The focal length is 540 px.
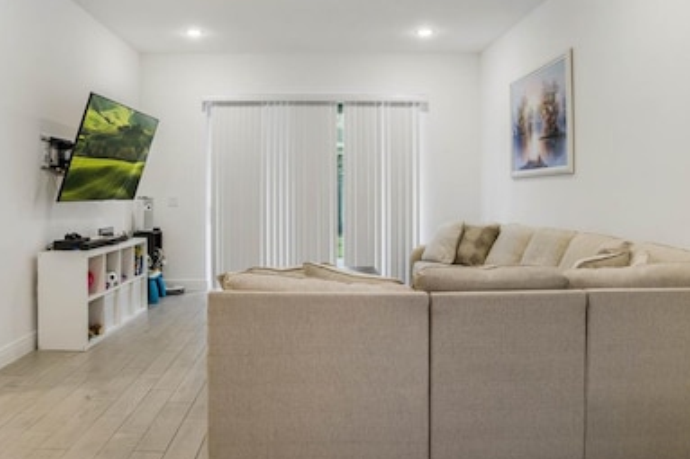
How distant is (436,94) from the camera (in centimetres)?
623

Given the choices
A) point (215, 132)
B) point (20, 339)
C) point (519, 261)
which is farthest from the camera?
point (215, 132)

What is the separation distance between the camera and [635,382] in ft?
7.34

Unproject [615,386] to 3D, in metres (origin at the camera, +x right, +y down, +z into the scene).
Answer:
(1.04, 0.60, 2.23)

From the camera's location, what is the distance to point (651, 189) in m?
3.22

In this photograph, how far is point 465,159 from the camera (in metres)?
6.30

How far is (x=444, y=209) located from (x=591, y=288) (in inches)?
158

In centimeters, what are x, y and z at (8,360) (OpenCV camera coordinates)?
(-226, 88, 356)

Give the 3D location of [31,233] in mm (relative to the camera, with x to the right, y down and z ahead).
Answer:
(-2297, 22, 3832)

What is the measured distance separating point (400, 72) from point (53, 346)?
176 inches

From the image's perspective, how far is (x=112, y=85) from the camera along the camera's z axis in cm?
521

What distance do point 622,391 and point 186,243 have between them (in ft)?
16.1

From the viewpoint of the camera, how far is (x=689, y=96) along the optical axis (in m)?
2.87

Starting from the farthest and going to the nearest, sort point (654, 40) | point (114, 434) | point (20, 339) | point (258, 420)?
1. point (20, 339)
2. point (654, 40)
3. point (114, 434)
4. point (258, 420)

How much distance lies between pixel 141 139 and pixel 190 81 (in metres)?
1.51

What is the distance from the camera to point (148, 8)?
4.47 m

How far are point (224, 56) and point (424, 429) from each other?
16.6 feet

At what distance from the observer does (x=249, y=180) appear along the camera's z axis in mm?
6152

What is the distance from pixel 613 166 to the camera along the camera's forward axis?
360 cm

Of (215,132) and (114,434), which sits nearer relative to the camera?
(114,434)

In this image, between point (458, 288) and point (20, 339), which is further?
point (20, 339)

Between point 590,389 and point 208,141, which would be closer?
point 590,389

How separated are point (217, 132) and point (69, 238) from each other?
2.42 meters
